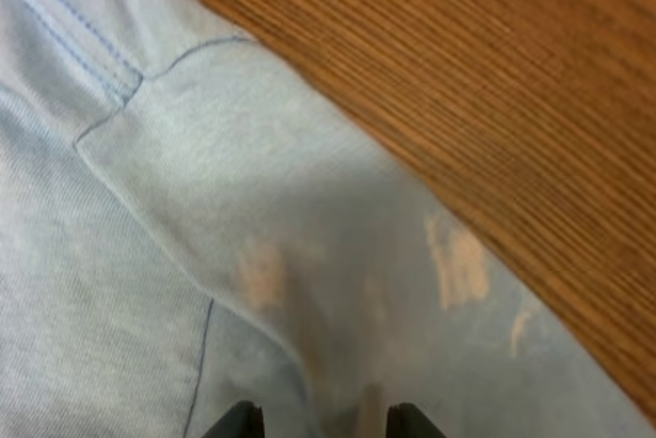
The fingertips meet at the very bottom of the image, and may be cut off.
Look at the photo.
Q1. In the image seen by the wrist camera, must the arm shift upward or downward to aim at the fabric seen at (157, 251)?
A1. In the camera picture, the vertical way to aim at the fabric seen at (157, 251) is up.

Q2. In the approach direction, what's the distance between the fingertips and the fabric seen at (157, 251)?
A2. In the gripper's forward direction, the gap from the tips to the fabric seen at (157, 251) measures 36 millimetres.

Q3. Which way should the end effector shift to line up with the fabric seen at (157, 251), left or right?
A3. To reach the fabric seen at (157, 251), the hand has to go left.

